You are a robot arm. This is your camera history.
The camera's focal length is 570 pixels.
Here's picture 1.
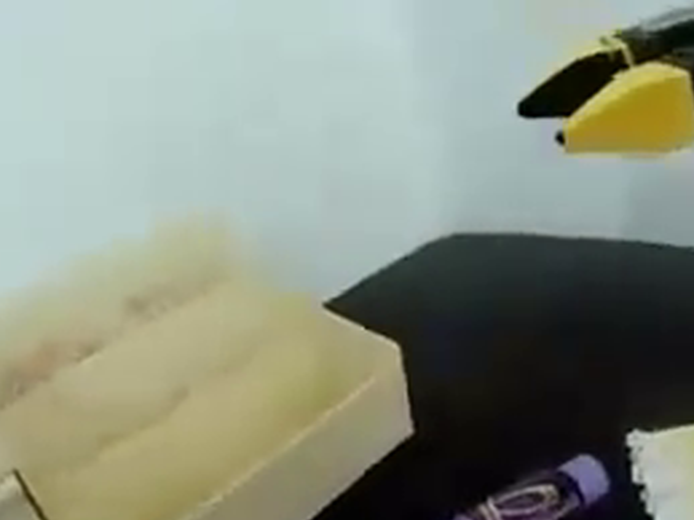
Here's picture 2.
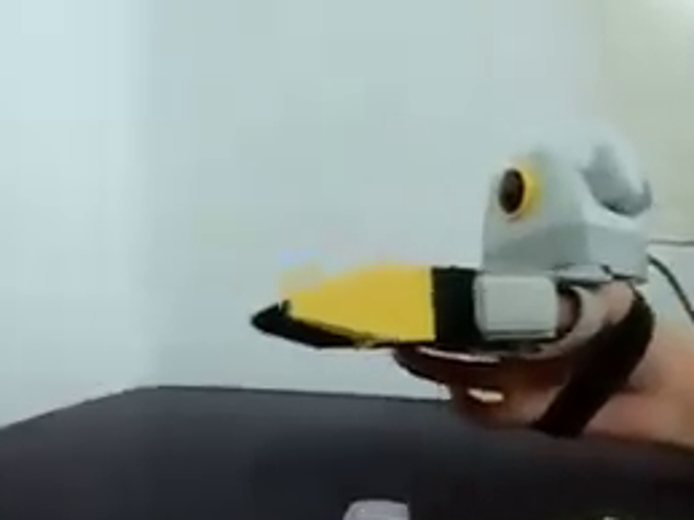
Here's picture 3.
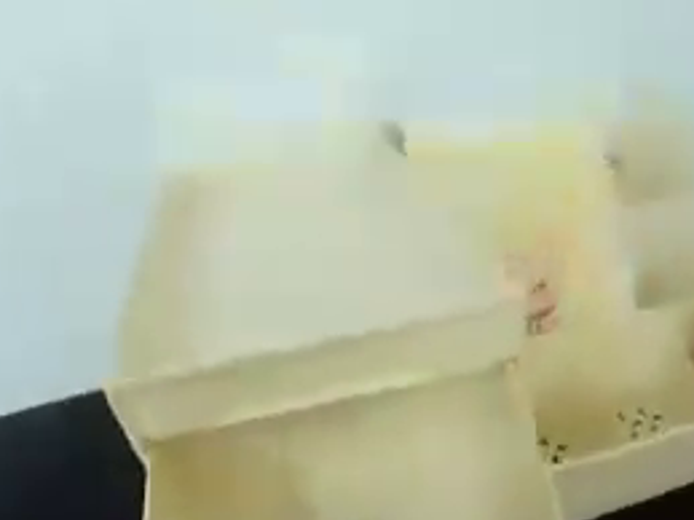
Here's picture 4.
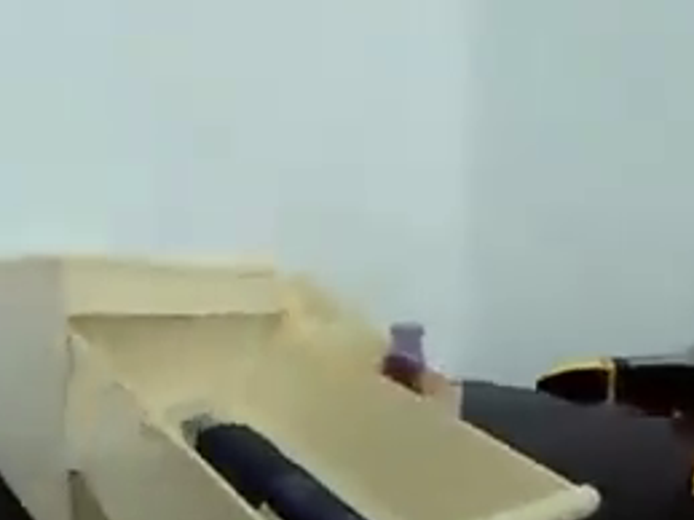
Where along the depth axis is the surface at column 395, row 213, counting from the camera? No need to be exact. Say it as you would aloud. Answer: Seventy-seven centimetres
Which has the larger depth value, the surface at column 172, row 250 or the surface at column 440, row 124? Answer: The surface at column 440, row 124
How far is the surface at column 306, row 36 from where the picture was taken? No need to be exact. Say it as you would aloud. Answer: Sixty-two centimetres
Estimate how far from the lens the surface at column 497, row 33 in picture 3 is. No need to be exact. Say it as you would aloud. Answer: Thirty-five centimetres
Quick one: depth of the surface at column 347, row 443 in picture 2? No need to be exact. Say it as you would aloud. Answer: Thirty-nine centimetres
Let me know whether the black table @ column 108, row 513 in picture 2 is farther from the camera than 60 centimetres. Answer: No
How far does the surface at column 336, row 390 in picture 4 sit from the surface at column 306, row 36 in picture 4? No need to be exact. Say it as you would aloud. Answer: Forty-eight centimetres
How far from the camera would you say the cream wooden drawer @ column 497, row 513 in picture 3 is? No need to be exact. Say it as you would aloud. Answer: Fifteen centimetres
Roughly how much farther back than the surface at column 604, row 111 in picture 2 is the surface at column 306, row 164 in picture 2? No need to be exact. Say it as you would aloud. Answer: Eleven centimetres
